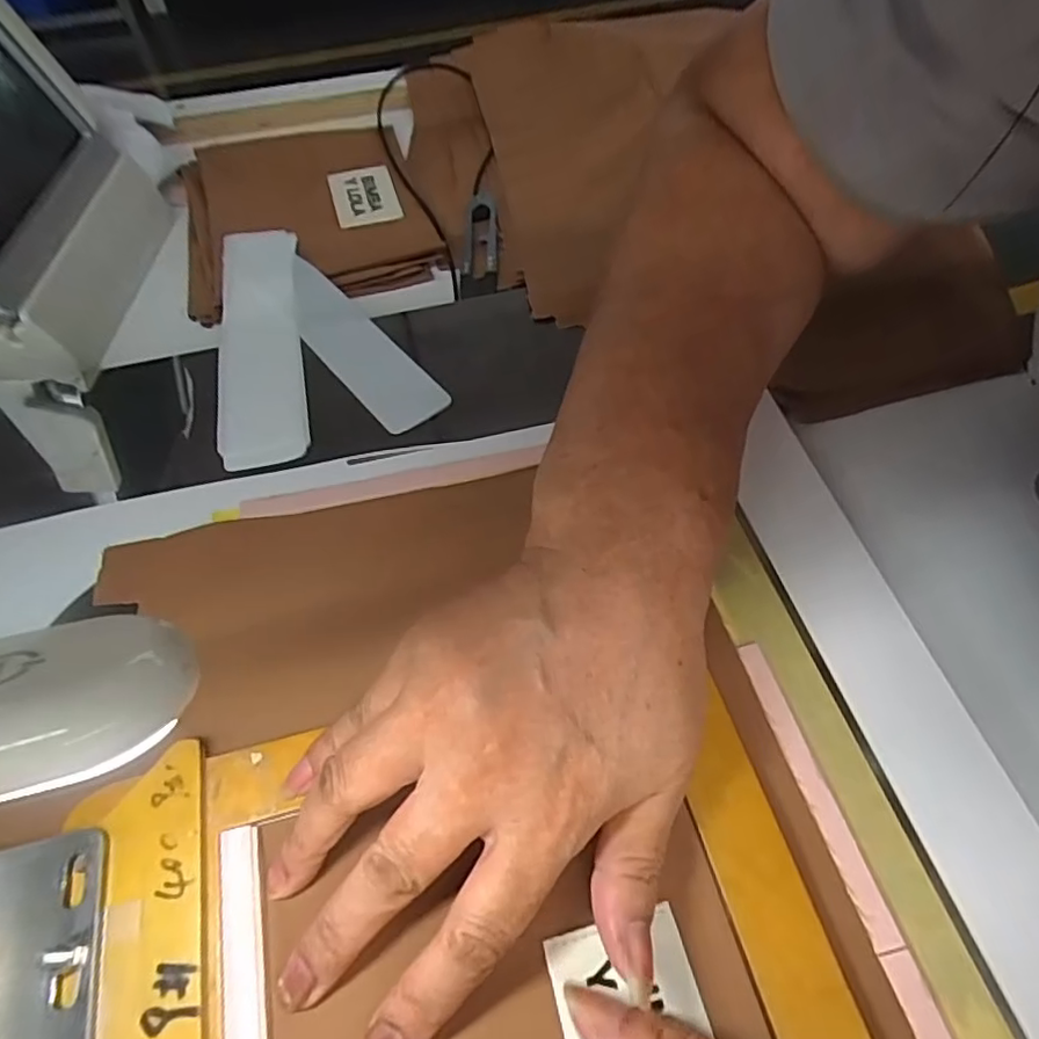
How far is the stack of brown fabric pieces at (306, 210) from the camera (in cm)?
42.9
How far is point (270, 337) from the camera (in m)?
0.355
